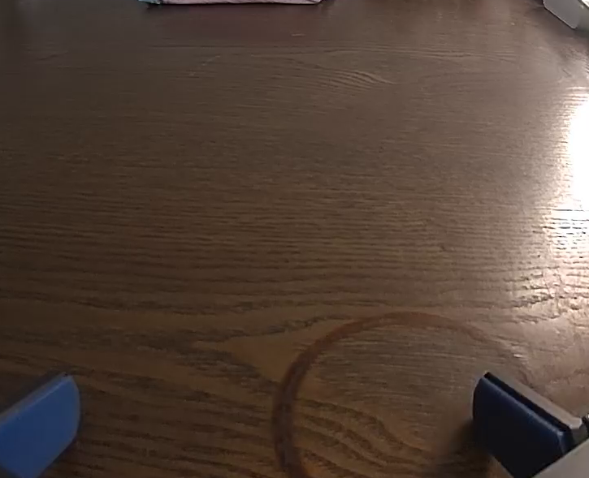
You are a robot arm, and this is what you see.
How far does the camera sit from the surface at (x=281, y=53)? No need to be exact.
35 centimeters.

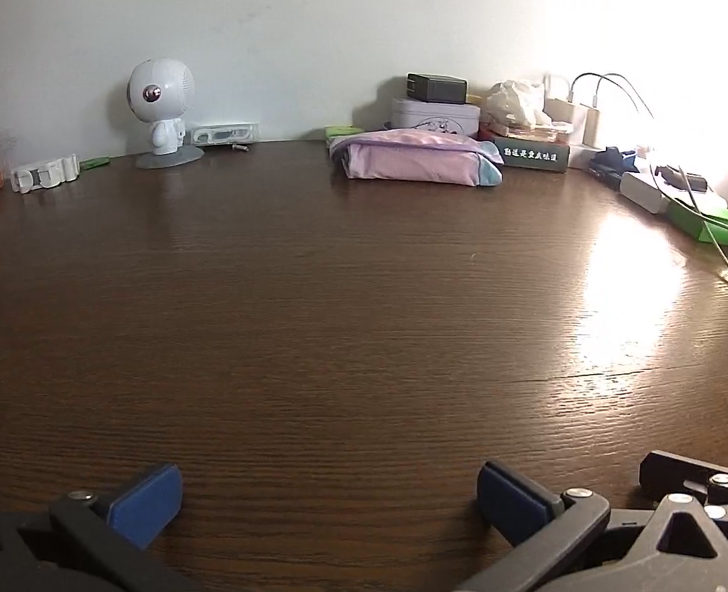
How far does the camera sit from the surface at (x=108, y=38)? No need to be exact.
50 centimeters.

